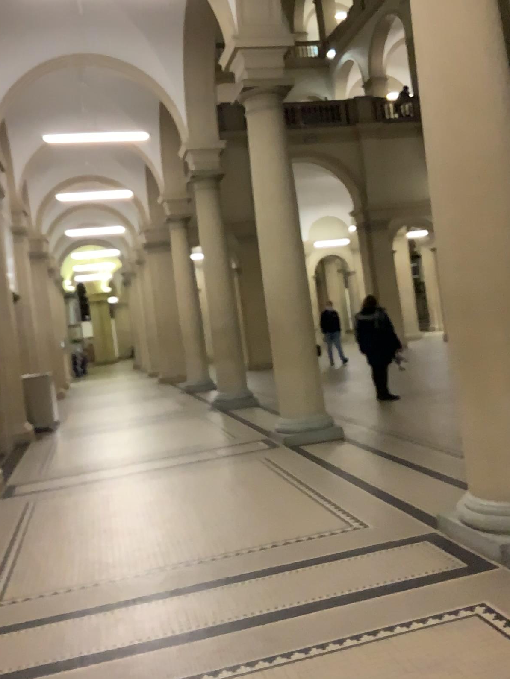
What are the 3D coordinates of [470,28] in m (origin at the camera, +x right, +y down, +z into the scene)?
(1.22, -1.76, 3.79)

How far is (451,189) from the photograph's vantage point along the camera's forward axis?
386 cm

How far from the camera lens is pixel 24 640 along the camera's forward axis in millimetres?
3462

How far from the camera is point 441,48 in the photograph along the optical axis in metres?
3.83

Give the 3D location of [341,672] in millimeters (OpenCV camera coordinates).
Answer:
(349, 1334, 2809)

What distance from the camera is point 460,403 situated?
156 inches

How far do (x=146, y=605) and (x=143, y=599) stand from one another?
3.7 inches

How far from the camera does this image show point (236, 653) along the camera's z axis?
121 inches

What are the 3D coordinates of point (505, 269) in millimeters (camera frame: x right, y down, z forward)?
(1419, -399, 3844)

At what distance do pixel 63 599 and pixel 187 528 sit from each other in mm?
1185

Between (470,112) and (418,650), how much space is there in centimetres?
277

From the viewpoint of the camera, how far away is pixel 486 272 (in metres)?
3.85

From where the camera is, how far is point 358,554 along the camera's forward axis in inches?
159

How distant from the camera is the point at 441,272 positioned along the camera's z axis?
154 inches

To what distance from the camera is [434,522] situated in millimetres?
4412
